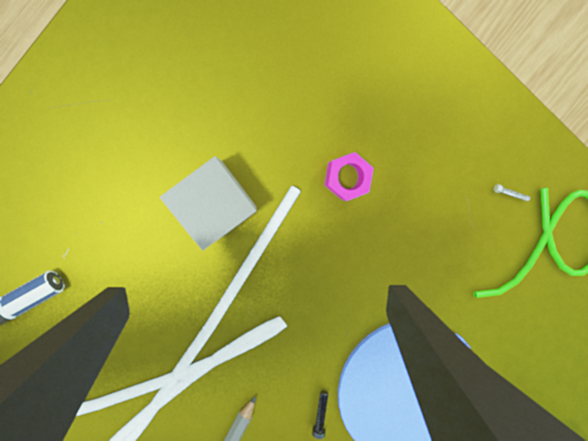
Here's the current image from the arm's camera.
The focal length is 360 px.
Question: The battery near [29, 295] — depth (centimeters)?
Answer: 20.8

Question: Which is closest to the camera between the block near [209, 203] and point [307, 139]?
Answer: block near [209, 203]

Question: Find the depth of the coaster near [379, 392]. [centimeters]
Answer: 24.9

